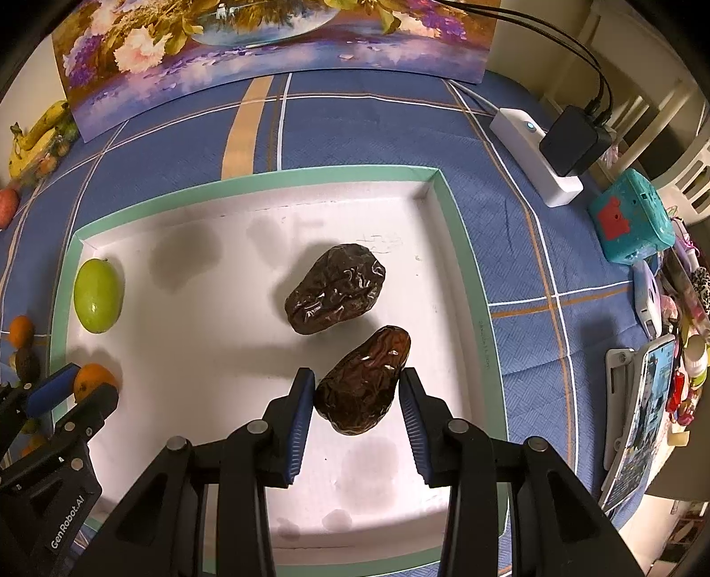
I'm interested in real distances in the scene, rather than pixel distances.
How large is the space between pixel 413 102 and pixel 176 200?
24.2cm

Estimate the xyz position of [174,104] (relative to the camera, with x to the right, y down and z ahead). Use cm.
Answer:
(-22.2, -23.4, 22.7)

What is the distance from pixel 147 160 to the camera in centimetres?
18.8

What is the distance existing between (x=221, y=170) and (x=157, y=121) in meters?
0.172

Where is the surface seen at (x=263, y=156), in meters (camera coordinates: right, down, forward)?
(-0.070, -0.102, 0.185)

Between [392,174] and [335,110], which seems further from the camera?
[335,110]

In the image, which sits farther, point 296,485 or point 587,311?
point 587,311

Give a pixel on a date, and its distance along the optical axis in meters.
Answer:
(362,387), 0.107 meters

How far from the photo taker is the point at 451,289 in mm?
161

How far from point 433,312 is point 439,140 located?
161mm

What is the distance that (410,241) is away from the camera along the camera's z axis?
0.571 ft

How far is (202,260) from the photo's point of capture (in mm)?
159

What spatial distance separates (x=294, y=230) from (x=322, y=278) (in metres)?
0.055

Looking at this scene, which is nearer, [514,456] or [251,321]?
[514,456]

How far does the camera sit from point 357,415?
0.104 metres

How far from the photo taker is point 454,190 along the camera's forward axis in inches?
7.57

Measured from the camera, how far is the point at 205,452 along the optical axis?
0.208 ft

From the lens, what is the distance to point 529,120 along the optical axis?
0.692ft
